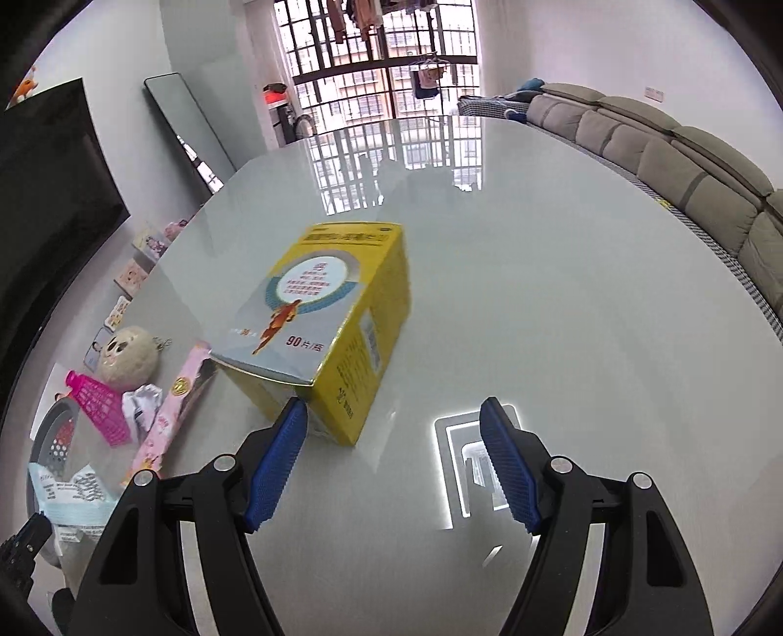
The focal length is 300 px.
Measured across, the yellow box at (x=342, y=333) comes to 7.8 cm.
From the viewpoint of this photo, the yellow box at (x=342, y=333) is 11.2 cm away.
